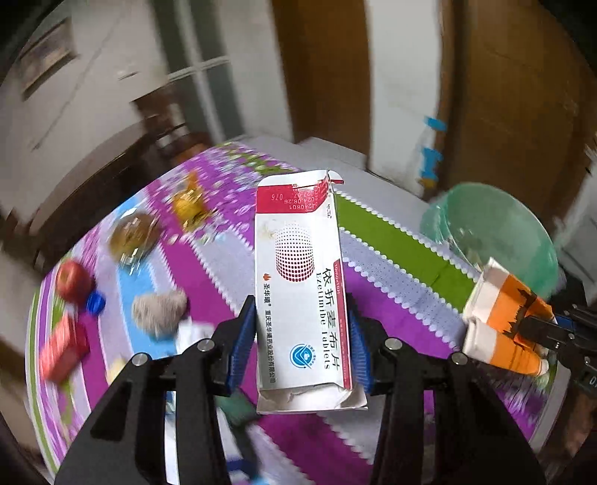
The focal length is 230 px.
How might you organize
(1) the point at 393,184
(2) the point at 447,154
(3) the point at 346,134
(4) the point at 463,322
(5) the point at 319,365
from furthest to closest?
1. (3) the point at 346,134
2. (1) the point at 393,184
3. (2) the point at 447,154
4. (4) the point at 463,322
5. (5) the point at 319,365

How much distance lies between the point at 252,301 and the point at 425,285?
17.9 cm

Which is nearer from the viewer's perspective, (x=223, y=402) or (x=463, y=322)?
(x=223, y=402)

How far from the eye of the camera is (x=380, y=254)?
0.796 ft

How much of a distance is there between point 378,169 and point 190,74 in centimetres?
199.2

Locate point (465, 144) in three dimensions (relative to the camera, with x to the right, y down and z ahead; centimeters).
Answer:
(104.6, -65.7, 107.4)

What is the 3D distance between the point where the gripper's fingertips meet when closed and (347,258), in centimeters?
12.7

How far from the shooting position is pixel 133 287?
259 millimetres

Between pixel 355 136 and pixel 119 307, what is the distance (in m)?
2.009

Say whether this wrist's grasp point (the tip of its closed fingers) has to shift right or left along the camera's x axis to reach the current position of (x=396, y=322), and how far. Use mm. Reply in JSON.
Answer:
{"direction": "right", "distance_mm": 87}

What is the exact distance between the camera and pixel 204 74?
1.656 m

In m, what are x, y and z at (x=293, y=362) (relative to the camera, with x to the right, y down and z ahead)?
(-0.004, 0.055, 0.100)

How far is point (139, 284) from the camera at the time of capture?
0.854 feet

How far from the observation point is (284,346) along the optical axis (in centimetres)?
10.4

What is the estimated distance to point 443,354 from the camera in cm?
16.0

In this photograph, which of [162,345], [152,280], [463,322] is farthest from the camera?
[152,280]

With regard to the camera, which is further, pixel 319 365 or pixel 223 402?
pixel 223 402

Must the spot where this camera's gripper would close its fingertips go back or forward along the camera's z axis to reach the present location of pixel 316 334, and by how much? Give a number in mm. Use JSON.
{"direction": "back", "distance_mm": 27}

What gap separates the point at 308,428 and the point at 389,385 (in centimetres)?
12.9

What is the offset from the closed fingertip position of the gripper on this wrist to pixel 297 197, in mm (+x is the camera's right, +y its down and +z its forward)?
(-2, -65, 5)

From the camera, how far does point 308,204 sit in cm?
13.1

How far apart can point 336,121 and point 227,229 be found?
75.94 inches

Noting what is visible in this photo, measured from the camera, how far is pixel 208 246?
0.288 meters

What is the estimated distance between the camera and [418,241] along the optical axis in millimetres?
245

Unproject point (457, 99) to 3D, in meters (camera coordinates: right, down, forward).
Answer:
(0.920, -0.872, 0.893)

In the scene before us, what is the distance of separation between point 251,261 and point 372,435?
0.715ft

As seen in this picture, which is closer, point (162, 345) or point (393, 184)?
point (162, 345)
